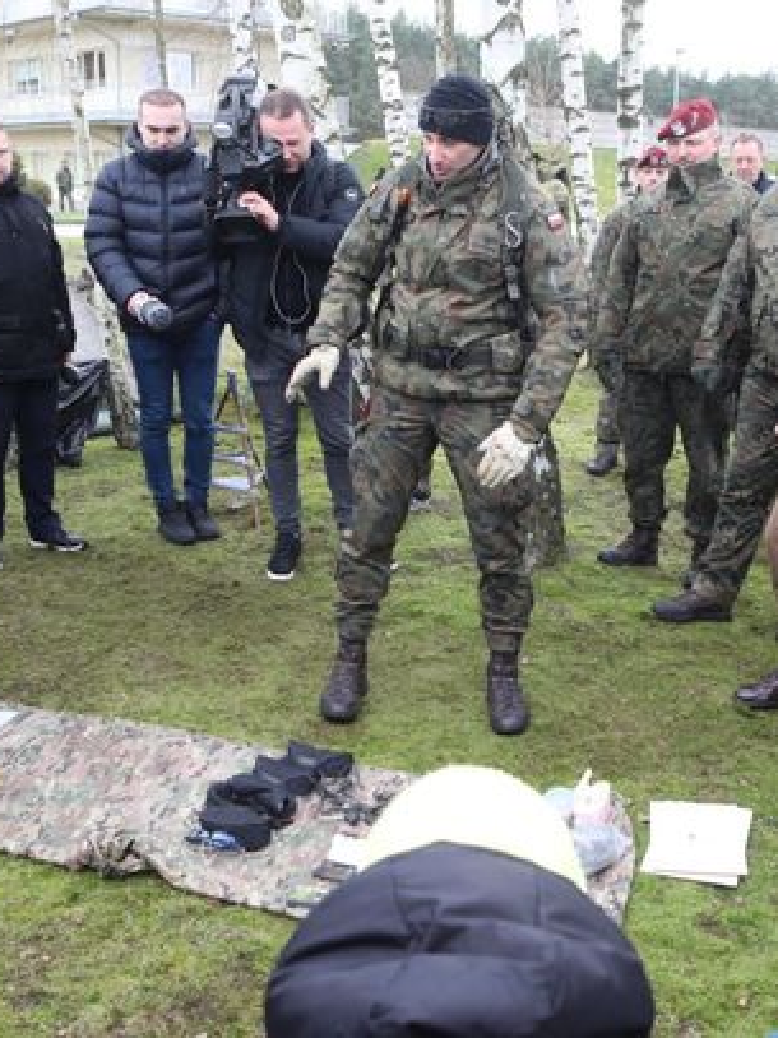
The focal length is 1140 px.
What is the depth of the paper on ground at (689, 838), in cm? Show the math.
Opposite edges: (646, 843), (748, 843)
Real span ≈ 30.3 cm
Span in pixels = 748 - 646 = 102 px
Distance from the camera = focal length × real span / span in pixels = 1140 × 30.3 / 102 = 338.6 cm
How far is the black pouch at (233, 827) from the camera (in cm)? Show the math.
Opposite edges: (201, 809), (270, 842)
Real span ≈ 22.0 cm
Span in pixels = √((270 - 201)² + (842 - 809)²) = 76 px
Distance from the camera = focal length × real span / span in pixels = 1140 × 22.0 / 76 = 330.0 cm
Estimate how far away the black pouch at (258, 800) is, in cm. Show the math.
Opposite edges: (211, 784), (295, 811)
Real span ≈ 27.0 cm
Span in pixels = √((295 - 211)² + (811 - 784)²) = 88 px
Distance from the camera = focal length × real span / span in pixels = 1140 × 27.0 / 88 = 349.8 cm
